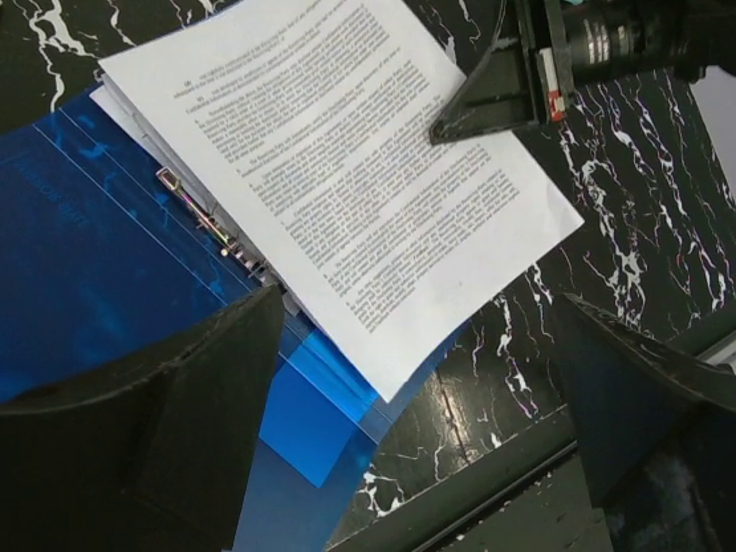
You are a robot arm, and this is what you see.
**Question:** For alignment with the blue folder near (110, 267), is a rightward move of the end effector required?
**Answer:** no

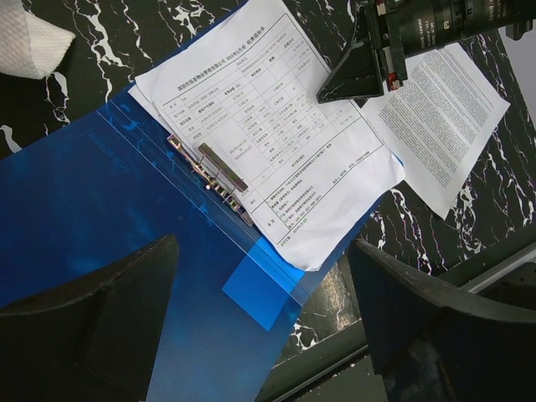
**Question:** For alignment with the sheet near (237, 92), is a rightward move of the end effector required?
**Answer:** no

